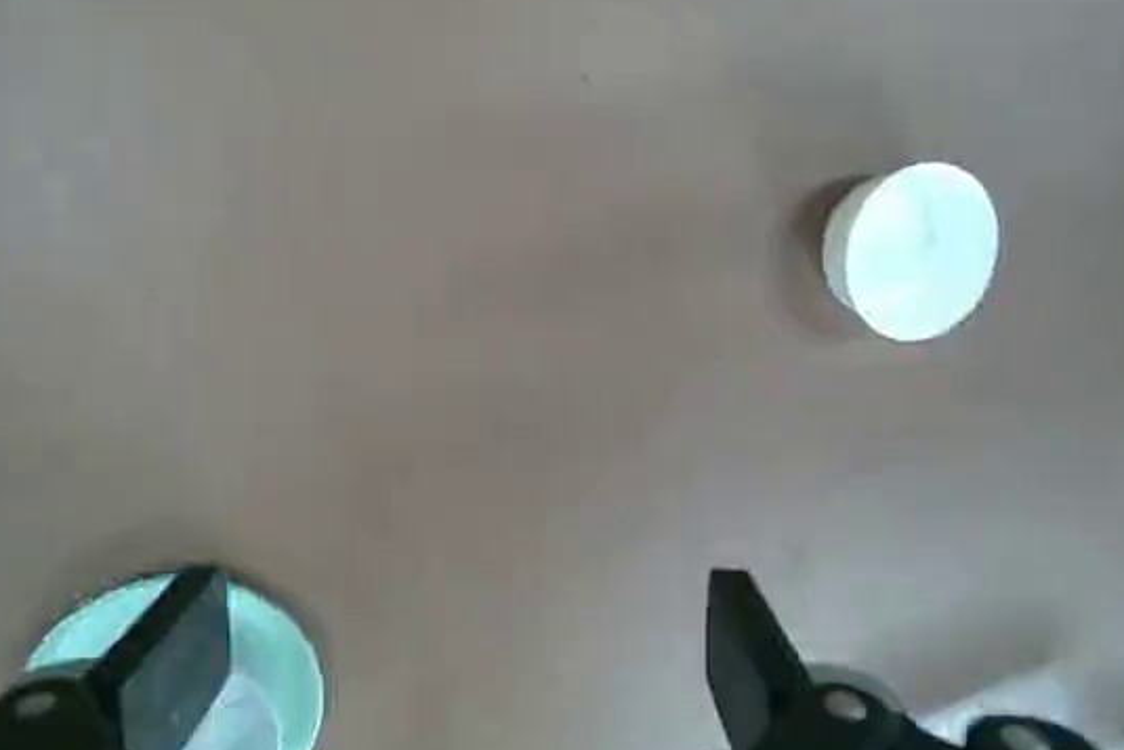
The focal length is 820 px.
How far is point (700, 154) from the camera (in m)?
0.536
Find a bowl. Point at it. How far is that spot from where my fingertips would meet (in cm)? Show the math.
Where the fingertips would meet: at (473, 580), depth: about 15.6 cm
Bowl: at (914, 251), depth: about 57.2 cm
Ahead = object depth - fingertip depth = 57.2 - 15.6 = 41.6 cm
Right of the fingertips: about 28.9 cm
Down from the fingertips: about -9.7 cm
Distance = sqrt(ahead^2 + right^2 + down^2) = sqrt(41.6^2 + 28.9^2 + (-9.7)^2) = 51.6 cm
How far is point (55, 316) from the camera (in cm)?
46.1
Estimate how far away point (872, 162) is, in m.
0.567
